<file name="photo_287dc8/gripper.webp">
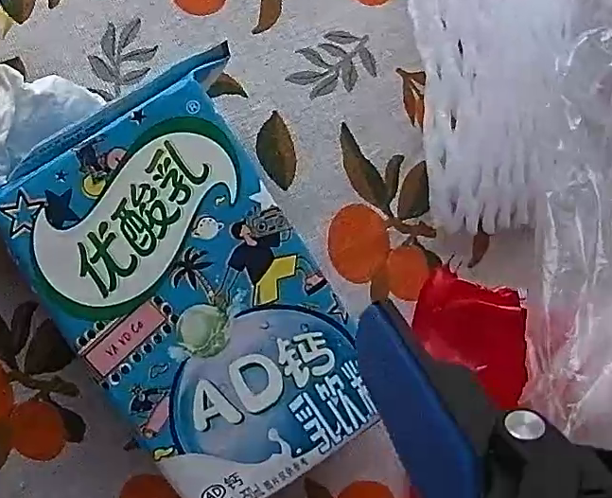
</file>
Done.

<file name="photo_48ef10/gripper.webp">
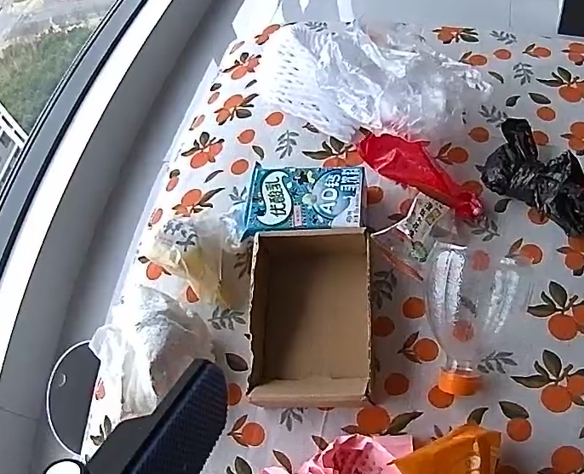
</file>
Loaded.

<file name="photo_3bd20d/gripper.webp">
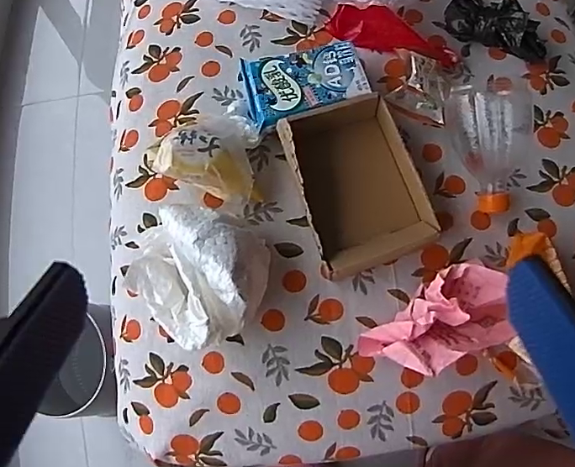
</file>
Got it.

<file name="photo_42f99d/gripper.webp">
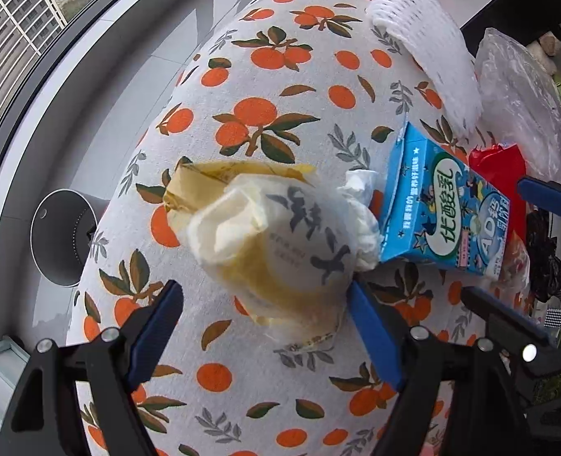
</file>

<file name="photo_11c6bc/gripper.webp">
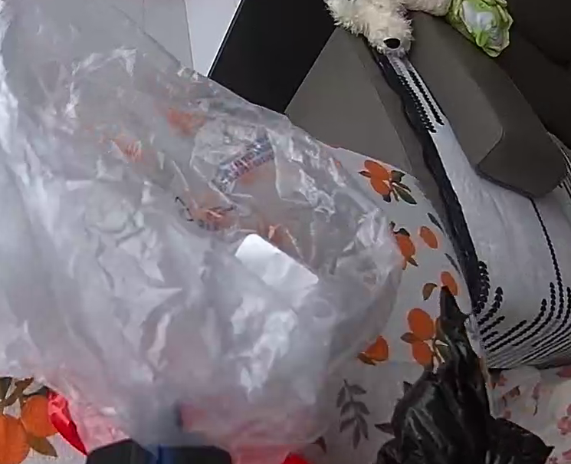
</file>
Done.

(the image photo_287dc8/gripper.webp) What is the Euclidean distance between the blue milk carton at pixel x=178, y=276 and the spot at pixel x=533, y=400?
approximately 9.7cm
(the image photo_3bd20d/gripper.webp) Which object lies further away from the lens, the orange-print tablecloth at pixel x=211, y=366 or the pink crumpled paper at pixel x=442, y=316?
the orange-print tablecloth
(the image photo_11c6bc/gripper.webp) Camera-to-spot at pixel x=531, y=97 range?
approximately 139.9cm
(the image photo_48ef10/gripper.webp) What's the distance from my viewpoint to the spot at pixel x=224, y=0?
approximately 180.9cm
